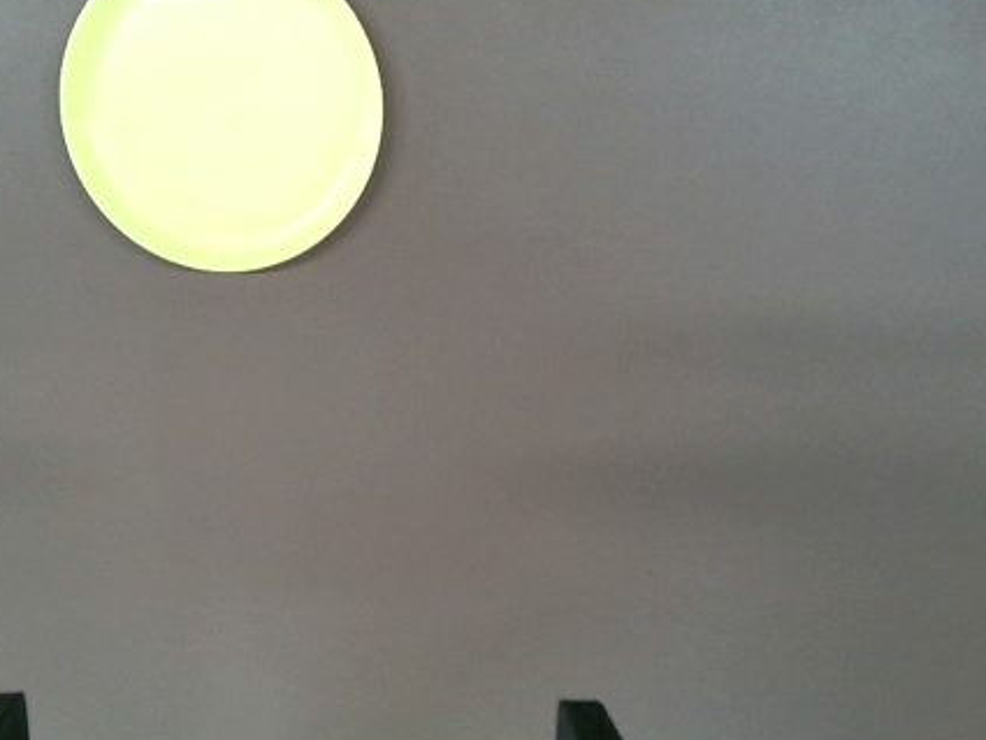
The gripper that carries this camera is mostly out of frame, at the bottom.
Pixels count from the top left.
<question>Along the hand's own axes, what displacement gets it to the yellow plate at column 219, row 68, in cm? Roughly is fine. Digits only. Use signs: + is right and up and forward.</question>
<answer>(-7, +21, +38)</answer>
